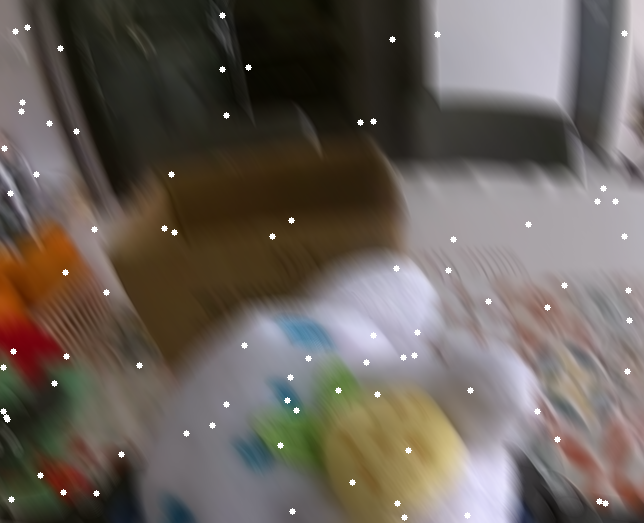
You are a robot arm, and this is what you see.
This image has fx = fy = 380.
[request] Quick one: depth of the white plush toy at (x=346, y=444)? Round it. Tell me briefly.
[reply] Maybe 0.06 m.
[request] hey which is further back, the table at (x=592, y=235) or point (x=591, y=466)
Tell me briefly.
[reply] Looks like the table at (x=592, y=235).
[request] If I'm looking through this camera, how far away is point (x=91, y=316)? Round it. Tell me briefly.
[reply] Estimated at 0.42 m.
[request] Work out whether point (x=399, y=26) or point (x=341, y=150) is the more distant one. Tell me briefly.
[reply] point (x=399, y=26)
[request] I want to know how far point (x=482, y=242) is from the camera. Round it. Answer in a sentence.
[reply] I'd say 0.47 m.
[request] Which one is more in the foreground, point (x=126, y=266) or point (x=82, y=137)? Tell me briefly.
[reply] Looks like point (x=126, y=266).
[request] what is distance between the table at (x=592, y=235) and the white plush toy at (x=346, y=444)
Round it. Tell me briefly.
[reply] About 0.57 m.
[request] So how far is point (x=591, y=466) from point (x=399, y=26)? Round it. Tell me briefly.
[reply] About 1.60 m, straight-line.
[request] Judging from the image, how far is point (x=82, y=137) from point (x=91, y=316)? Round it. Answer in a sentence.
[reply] I get 1.47 m.
